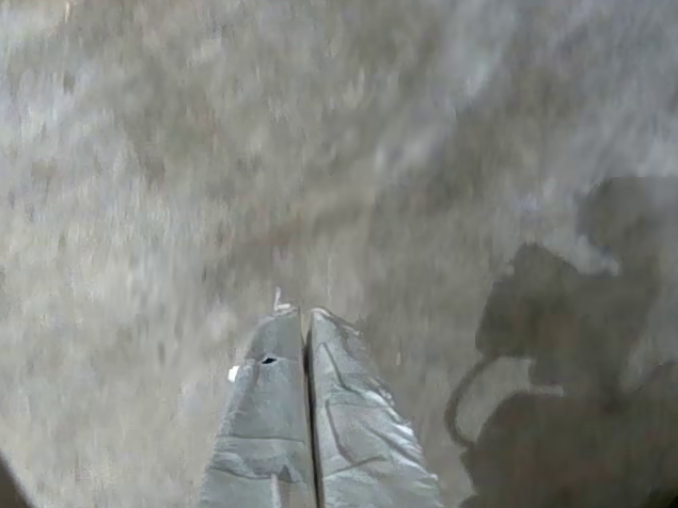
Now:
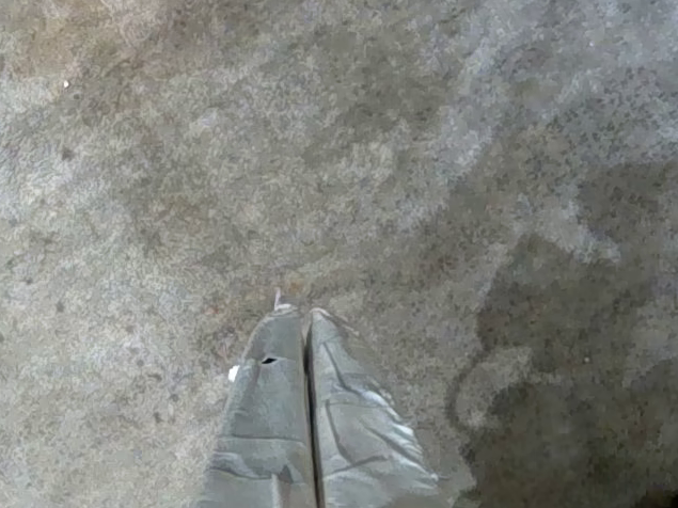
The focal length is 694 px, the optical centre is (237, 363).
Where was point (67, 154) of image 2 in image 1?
[69, 82]
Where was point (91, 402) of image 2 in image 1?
[94, 339]
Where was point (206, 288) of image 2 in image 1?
[210, 218]
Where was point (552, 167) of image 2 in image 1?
[562, 90]
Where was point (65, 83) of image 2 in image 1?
[67, 9]
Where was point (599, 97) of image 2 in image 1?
[609, 18]
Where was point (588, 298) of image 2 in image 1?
[601, 225]
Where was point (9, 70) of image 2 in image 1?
out of view
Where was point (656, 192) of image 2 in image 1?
[669, 114]
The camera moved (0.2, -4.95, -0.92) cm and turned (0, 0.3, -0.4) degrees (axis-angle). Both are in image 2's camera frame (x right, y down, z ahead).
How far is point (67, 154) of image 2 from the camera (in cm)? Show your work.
Match in image 1: (69, 82)
Lens distortion: small
Without the rotation = (69, 82) rotated by (0, -0.3, 0.4) degrees = (67, 80)
Parallax in y = 80 - 154 = -74 px
Pixels from centre = 80 - 363 = -283 px
Depth = (focal length * move down - pixels from centre * move ahead) / parallax = (694 * (-4.95) - (-283) * (-0.92)) / (-74) = (-3435.3 - 260.36) / (-74) = -3695.66 / (-74) = 49.9 cm
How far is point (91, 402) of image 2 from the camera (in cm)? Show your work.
Match in image 1: (94, 339)
Lens distortion: small
Without the rotation = (94, 339) rotated by (0, -0.3, 0.4) degrees = (90, 338)
Parallax in y = 338 - 402 = -64 px
Pixels from centre = 338 - 363 = -25 px
Depth = (focal length * move down - pixels from centre * move ahead) / parallax = (694 * (-4.95) - (-25) * (-0.92)) / (-64) = (-3435.3 - 23) / (-64) = -3458.3 / (-64) = 54.0 cm
